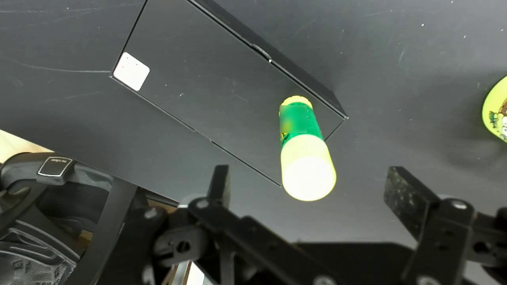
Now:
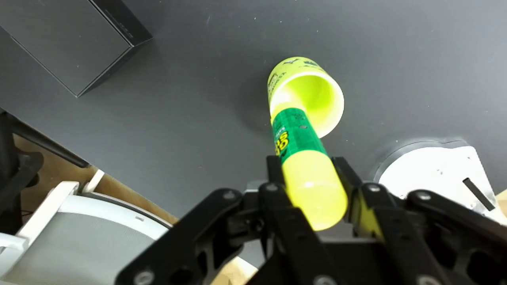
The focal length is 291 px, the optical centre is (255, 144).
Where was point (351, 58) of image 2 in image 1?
out of view
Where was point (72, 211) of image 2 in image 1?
hidden
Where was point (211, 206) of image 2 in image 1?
on the gripper
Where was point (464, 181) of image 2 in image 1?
out of view
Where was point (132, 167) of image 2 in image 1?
[314, 235]
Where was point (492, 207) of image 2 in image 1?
out of view
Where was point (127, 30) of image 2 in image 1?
[331, 101]
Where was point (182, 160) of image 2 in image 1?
[370, 217]
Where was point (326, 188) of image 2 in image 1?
moved
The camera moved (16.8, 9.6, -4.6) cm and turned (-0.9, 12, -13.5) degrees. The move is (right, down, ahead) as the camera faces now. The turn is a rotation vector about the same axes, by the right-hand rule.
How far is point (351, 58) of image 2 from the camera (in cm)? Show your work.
Match in image 1: out of view, so can't triangulate
Estimated depth ≈ 40.9 cm
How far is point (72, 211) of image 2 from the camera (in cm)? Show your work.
Match in image 1: hidden, so can't triangulate
Estimated depth ≈ 82.1 cm
